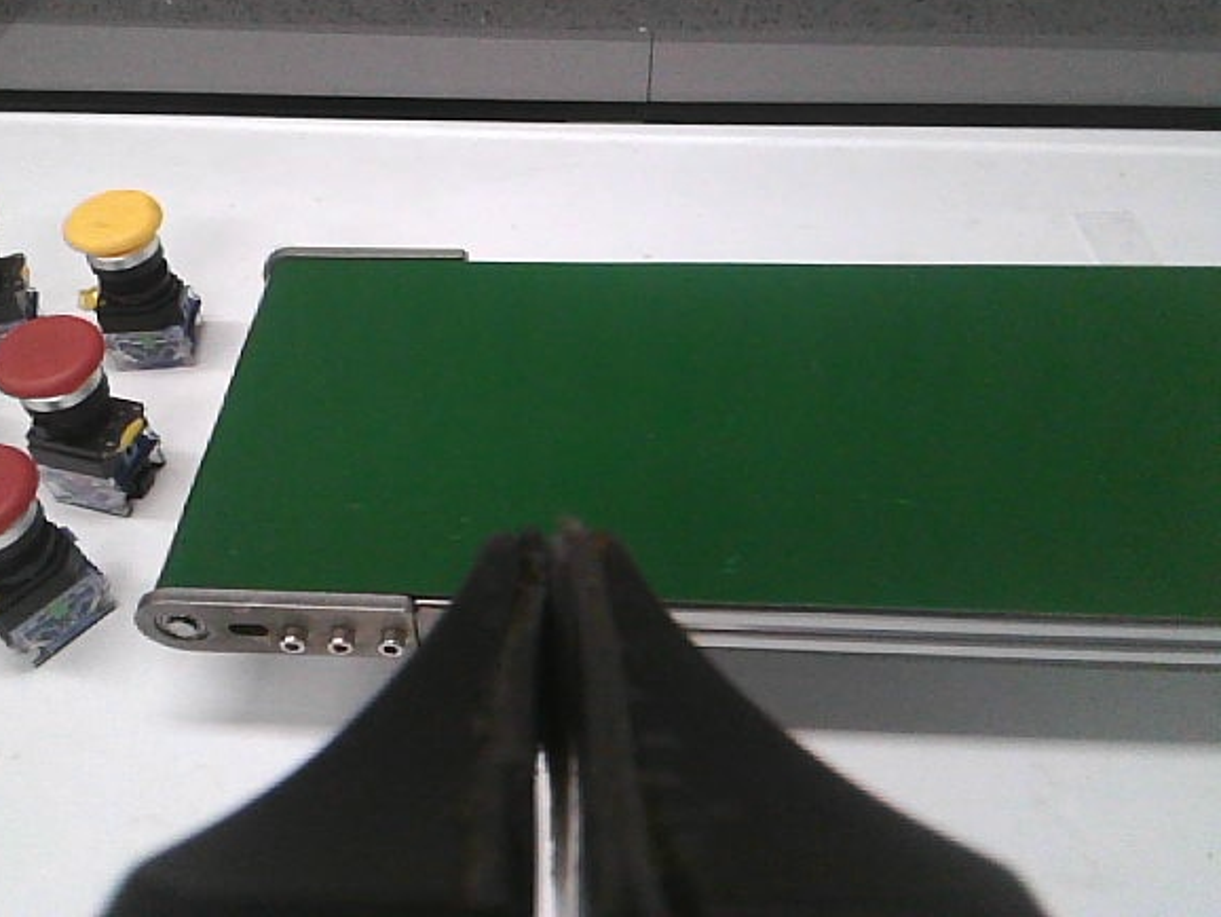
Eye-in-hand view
- width across the yellow button near (x=110, y=225): 0.037 metres
